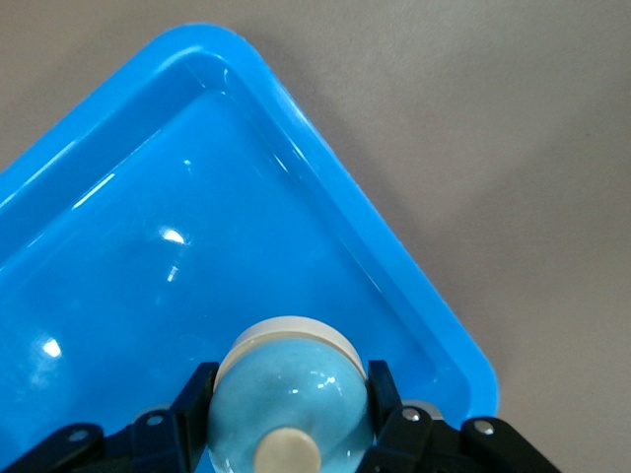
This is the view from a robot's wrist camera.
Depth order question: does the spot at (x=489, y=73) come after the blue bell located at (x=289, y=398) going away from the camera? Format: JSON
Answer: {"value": true}
